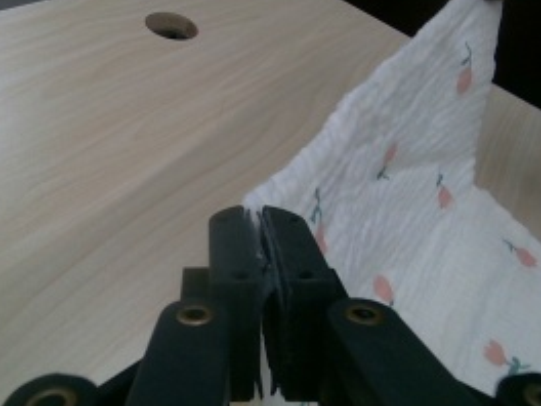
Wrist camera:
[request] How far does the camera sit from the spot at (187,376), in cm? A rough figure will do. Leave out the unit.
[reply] 6
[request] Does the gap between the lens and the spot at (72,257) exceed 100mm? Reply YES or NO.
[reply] YES
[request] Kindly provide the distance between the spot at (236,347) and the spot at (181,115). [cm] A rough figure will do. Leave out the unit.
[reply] 27
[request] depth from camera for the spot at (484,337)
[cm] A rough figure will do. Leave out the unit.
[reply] 27
